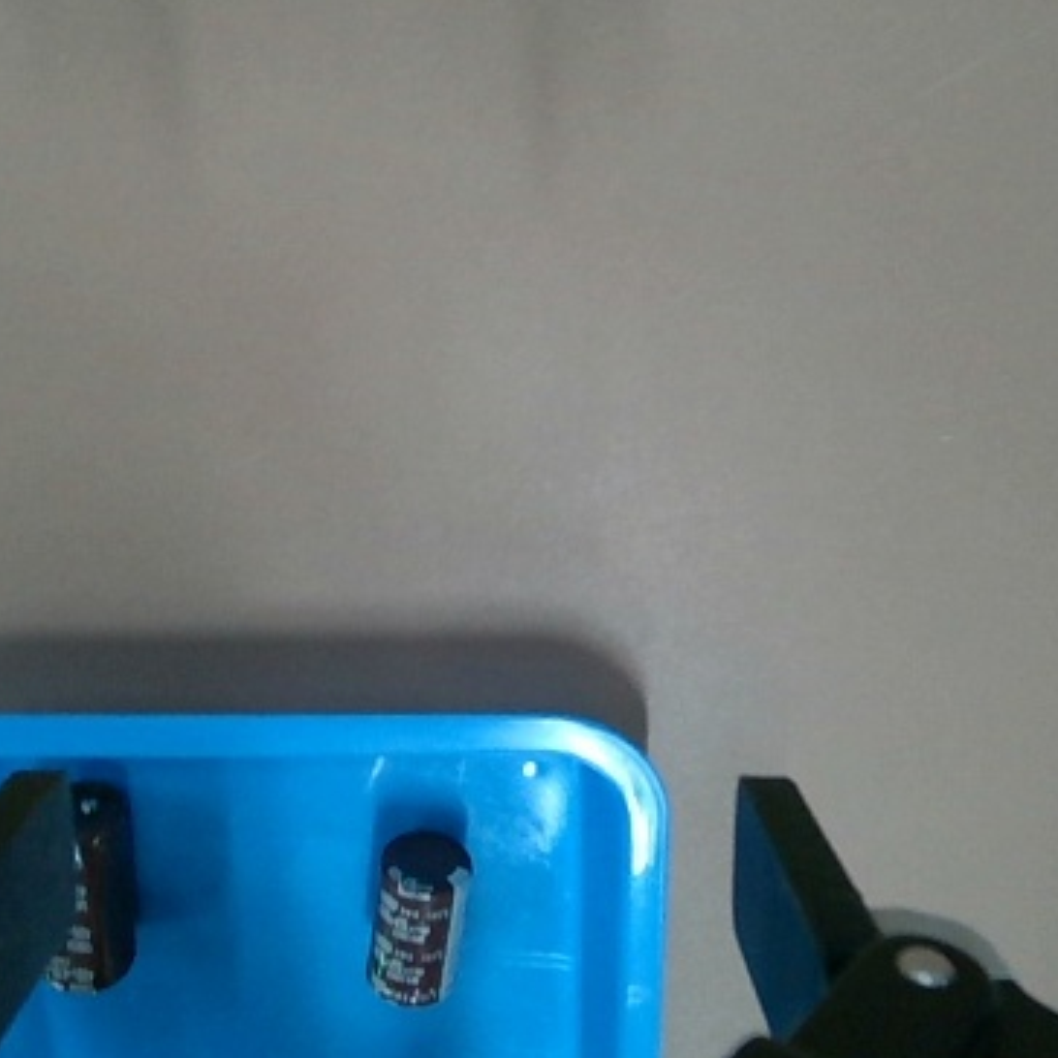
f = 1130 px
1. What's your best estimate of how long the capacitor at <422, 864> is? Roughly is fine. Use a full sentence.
The longest measurement of the capacitor at <422, 864> is around 5 cm.
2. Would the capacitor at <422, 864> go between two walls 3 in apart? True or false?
True
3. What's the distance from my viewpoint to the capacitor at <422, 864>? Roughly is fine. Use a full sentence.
The capacitor at <422, 864> appears at a camera distance of 36 cm.
